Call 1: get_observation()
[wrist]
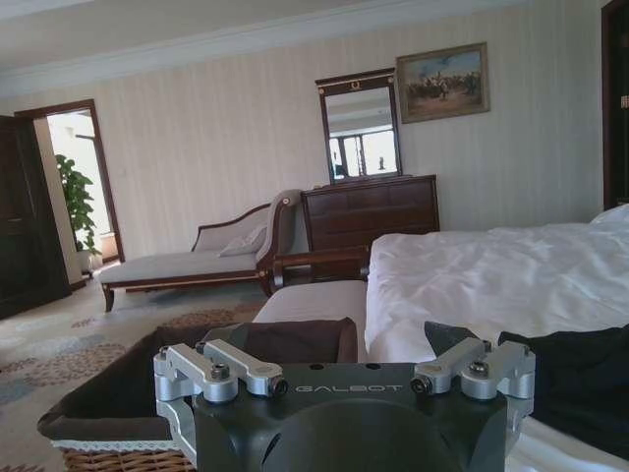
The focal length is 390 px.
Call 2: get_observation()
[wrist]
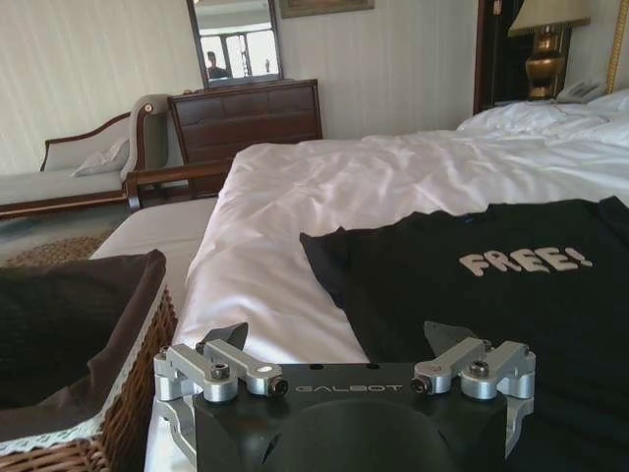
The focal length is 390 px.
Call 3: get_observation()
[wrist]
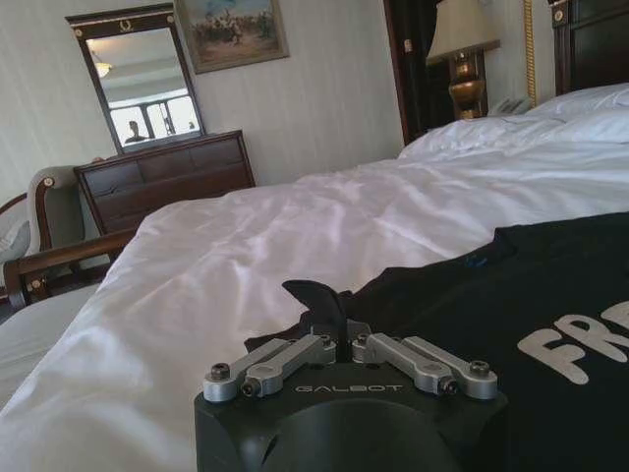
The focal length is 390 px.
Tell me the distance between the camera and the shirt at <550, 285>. I'd say 0.33 m.
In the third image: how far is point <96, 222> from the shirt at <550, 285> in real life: I get 2.88 m.
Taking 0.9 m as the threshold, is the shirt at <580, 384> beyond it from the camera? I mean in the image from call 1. no
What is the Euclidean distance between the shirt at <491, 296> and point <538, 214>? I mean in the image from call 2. ~0.30 m
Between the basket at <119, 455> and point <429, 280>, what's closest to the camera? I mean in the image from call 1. The basket at <119, 455> is closer.
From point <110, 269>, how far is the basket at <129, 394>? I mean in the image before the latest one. They're about 0.23 m apart.
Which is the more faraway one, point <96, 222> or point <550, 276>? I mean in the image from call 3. That's point <96, 222>.
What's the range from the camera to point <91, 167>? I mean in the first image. Roughly 4.97 m.
